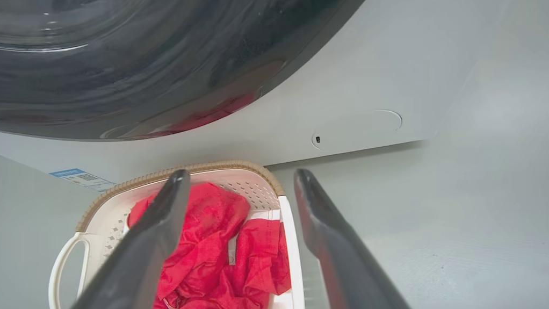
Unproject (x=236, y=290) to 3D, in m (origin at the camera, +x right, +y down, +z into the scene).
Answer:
(-0.047, 0.166, 0.309)

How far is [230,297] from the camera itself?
0.295 m

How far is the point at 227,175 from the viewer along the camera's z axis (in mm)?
328

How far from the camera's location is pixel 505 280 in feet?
1.020

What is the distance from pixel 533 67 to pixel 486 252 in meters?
0.295

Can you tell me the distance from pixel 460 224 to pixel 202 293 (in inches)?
13.42

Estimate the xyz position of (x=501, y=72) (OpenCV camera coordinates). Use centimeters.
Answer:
(34.7, -12.5, 43.2)

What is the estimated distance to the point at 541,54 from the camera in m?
0.427

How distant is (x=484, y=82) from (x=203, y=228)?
0.473 m

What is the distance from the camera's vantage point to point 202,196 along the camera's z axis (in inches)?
13.19

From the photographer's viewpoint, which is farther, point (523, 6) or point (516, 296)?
point (523, 6)

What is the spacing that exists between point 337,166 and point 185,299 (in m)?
0.298

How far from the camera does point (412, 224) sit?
37.0 cm

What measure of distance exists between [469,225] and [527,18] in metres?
0.376

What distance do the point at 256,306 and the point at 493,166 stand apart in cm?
36.3

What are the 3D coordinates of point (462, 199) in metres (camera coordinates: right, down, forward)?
(0.249, 0.060, 0.367)

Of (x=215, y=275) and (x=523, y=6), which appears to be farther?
(x=523, y=6)

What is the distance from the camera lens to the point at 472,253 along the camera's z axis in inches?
13.13

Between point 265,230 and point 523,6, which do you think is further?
point 523,6

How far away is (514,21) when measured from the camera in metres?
0.467

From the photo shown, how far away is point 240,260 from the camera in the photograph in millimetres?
316
